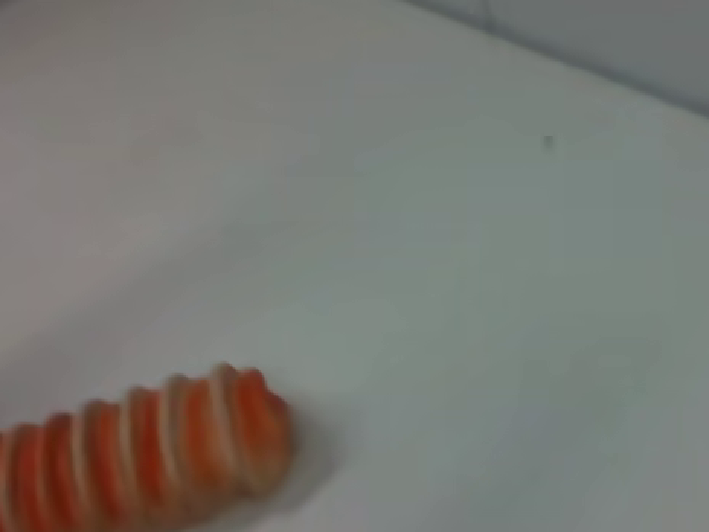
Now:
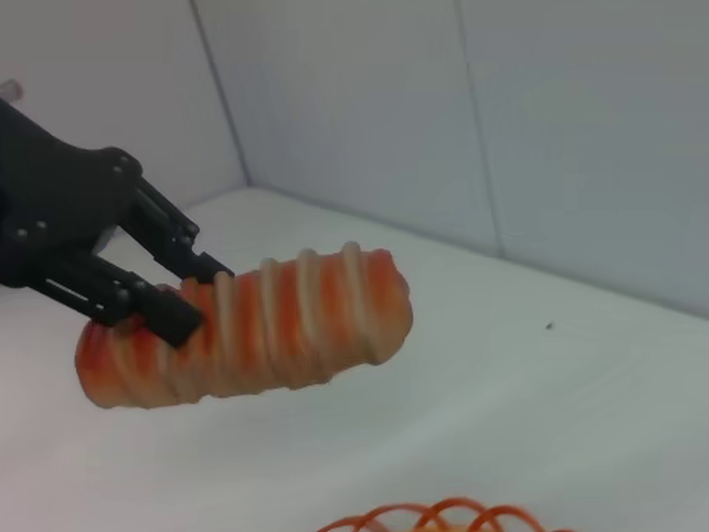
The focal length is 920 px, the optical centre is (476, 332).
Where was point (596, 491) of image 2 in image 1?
[589, 350]
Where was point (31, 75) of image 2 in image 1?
out of view
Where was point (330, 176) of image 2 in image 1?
out of view
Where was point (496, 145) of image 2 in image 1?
out of view
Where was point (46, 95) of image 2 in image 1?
out of view
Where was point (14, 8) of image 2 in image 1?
out of view
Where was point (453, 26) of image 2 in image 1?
out of view
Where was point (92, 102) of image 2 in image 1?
out of view
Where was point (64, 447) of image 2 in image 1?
out of view
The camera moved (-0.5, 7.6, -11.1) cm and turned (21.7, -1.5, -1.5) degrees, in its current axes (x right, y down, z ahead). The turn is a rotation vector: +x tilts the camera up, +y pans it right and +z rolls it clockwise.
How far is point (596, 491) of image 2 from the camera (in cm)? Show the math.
Same point in image 1: (589, 350)
Lens distortion: small
Corrected for the turn = (589, 350) rotated by (-21.7, 1.5, 1.5) degrees = (619, 724)
Parallax in y = 724 − 491 = 233 px
Pixels from centre = 724 − 332 = 392 px
Depth = (focal length × move down − pixels from centre × move ahead) ÷ parallax = (920 × 7.6 − 392 × (-11.1)) ÷ 233 = (6992 − (-4351.2)) ÷ 233 = 11343.2 ÷ 233 = 48.7 cm
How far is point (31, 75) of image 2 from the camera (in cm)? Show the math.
Same point in image 1: out of view, so can't triangulate
Estimated depth ≈ 90.6 cm
